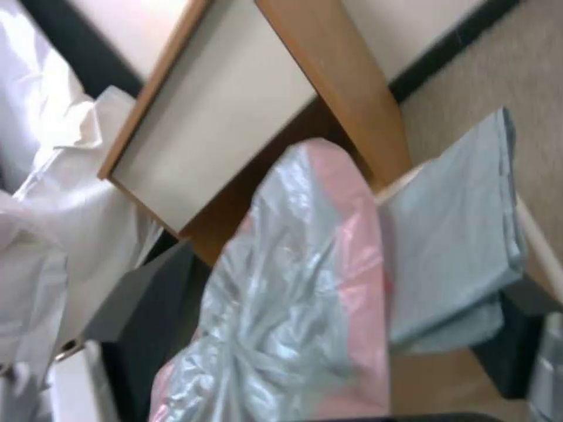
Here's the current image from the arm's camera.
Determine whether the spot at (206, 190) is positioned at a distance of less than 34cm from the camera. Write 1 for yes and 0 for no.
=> 0
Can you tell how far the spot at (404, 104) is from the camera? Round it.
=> ~70cm.
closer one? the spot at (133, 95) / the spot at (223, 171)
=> The spot at (223, 171).
